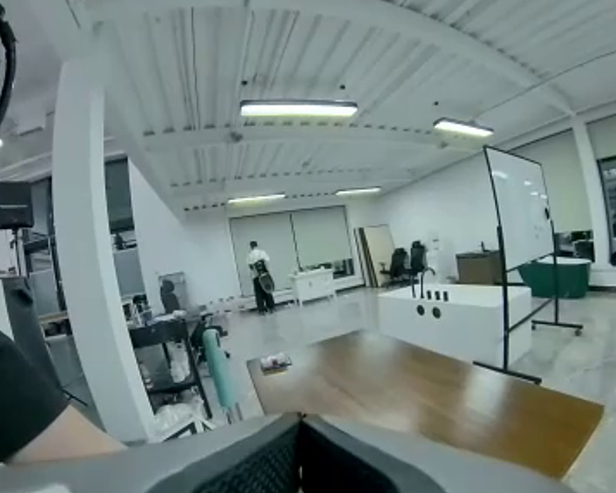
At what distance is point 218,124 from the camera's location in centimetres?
293.7

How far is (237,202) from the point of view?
509.4cm

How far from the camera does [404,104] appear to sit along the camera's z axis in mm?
3085

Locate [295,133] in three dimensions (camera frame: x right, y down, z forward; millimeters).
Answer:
(-153, -1470, 3317)

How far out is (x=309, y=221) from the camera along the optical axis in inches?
205.18

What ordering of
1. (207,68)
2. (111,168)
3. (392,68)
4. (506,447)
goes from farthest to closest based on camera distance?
(111,168) > (392,68) > (207,68) > (506,447)

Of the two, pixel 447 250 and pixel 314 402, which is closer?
pixel 314 402

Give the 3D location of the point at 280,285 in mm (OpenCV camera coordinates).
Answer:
(-547, 759, 5084)

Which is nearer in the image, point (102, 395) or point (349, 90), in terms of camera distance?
point (102, 395)

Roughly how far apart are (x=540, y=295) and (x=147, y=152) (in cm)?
567.0

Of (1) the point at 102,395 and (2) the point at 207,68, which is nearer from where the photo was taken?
(1) the point at 102,395

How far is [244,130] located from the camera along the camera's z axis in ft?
10.162

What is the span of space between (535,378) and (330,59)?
10.138 ft

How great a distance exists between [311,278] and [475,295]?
11.187ft

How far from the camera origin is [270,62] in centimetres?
211.2

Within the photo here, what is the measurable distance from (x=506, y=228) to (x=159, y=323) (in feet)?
8.330

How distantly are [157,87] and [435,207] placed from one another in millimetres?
4843

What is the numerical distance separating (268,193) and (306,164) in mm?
874

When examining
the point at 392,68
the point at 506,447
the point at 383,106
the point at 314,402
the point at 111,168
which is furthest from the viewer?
the point at 111,168

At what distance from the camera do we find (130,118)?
2.248 m

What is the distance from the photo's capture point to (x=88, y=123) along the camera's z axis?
1171 millimetres

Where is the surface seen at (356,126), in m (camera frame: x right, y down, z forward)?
(0.678, -1.708, 3.586)

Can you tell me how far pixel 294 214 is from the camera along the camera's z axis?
17.020ft
